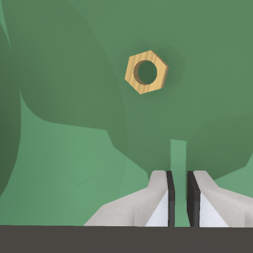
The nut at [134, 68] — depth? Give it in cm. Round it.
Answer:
Looks like 12 centimetres.
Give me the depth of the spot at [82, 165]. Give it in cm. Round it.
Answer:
It's about 14 centimetres away.
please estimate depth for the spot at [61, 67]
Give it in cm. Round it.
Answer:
It's 13 centimetres away.
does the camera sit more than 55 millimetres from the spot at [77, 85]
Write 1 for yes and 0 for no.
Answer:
1
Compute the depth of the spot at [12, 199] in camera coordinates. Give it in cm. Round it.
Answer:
Maybe 16 centimetres.
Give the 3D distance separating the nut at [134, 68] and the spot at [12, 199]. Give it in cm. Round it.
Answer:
I'd say 10 centimetres.
